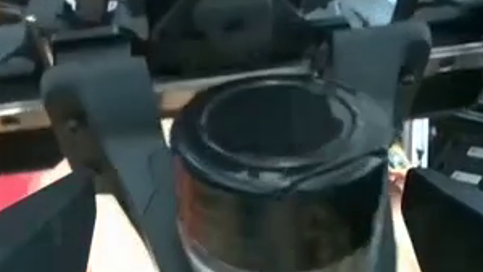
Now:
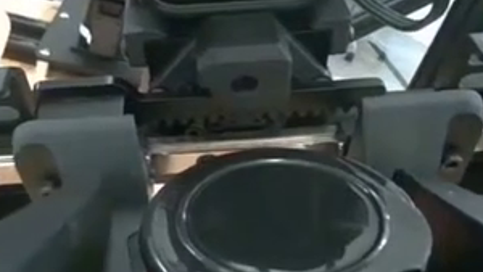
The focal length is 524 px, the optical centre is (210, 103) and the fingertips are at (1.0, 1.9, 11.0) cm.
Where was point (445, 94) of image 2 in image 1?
[398, 25]
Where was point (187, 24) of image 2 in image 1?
out of view
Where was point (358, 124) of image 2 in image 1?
[329, 56]
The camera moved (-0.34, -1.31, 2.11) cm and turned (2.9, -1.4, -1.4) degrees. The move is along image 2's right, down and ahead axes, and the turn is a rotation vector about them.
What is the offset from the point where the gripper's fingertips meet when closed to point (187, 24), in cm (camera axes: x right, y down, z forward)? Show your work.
Match in image 1: out of view, so can't triangulate
Depth ~ 13.3 cm
Right of the camera = (x - centre x) * depth / focal length = (187 - 210) * 13.3 / 524 = -0.6 cm
Down from the camera = (y - centre y) * depth / focal length = (24 - 103) * 13.3 / 524 = -2.0 cm
From the fingertips = (right, down, depth) - fingertips = (-0.6, -2.0, 13.3) - (1.0, 1.9, 11.0) = (-1.6, -3.9, 2.3) cm
Would closing now pinch that exact spot? no
